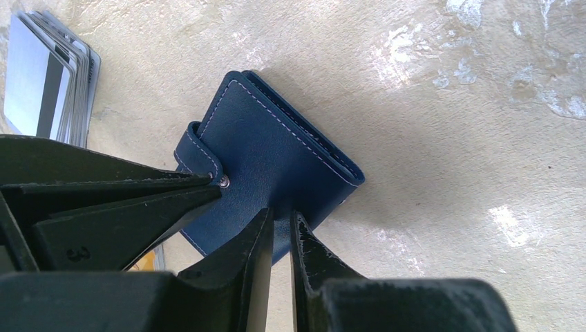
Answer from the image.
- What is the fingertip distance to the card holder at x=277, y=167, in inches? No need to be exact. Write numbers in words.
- One inch
